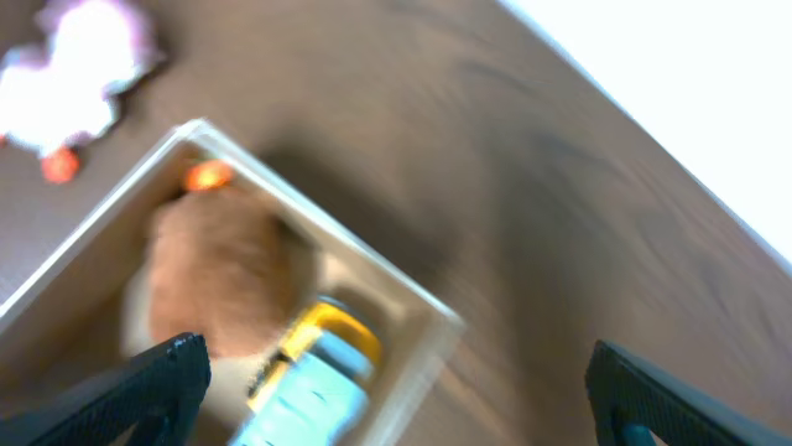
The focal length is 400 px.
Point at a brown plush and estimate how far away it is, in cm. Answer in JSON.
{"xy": [220, 284], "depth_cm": 21.9}
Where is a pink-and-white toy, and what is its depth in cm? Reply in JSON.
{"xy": [64, 79], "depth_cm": 26.8}
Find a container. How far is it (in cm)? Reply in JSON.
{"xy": [72, 315], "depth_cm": 23.8}
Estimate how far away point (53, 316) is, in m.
0.219
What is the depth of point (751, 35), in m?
0.292
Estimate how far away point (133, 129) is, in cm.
30.6
